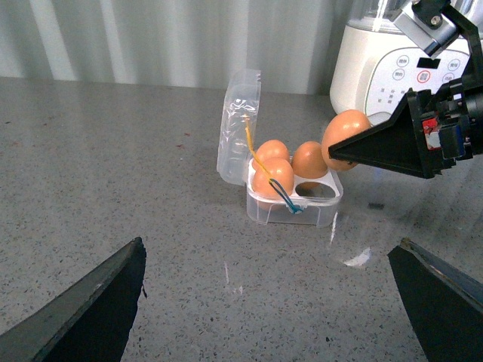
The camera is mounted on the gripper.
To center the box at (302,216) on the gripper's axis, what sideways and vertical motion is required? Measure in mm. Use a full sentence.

To center the box at (302,216) on the tool axis, the gripper moves 55 mm to the right and 113 mm down.

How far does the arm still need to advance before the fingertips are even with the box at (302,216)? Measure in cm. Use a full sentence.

The remaining forward travel before the fingers are even with the box at (302,216) is 17.6 cm.

